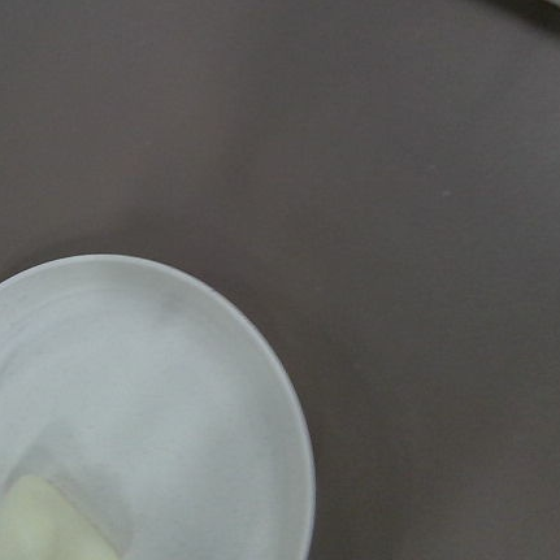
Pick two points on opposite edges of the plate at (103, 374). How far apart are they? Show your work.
Physical size ≈ 12.9 cm
Opposite edges: (101, 255), (101, 532)
Size in pixels = 532 - 255 = 277 px
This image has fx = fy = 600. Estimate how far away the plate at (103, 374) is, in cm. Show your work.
Depth = focal length * physical size / size in pixels = 600 * 12.9 / 277 = 27.9 cm
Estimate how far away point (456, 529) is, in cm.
25.4
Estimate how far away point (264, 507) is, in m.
0.264
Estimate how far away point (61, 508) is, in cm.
28.6
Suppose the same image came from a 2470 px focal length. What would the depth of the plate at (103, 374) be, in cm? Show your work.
Depth = focal length * physical size / size in pixels = 2470 * 12.9 / 277 = 115.0 cm
